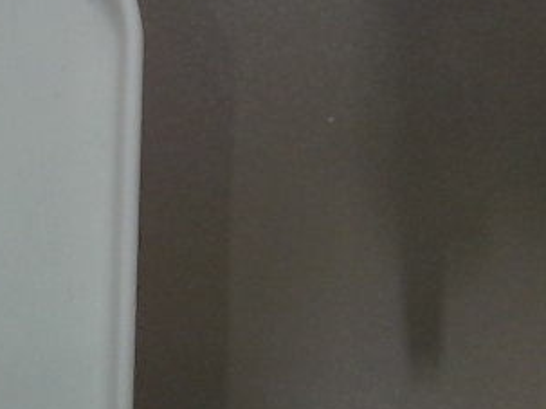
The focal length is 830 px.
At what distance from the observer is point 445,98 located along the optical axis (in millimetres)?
187

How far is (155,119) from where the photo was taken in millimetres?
183

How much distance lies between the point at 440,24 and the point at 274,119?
0.042 metres

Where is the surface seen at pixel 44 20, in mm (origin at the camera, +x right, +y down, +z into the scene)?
(-50, -40, 177)

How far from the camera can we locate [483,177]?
0.624ft

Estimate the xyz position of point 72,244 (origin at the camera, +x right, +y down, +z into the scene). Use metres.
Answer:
(-0.044, 0.009, 0.184)

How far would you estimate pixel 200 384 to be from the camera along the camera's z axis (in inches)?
7.57

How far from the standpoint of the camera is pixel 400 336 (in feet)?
0.636

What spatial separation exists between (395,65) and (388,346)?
0.063 m

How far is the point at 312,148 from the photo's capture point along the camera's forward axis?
0.186 metres

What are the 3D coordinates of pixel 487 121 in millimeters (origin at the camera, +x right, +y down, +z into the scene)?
(47, -18, 188)

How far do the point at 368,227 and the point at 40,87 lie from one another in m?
0.079

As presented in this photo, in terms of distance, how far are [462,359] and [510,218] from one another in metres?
0.033

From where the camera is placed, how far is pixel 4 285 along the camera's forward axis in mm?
184

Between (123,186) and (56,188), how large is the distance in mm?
15

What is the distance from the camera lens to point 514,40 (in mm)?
186

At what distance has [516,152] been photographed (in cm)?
19.0
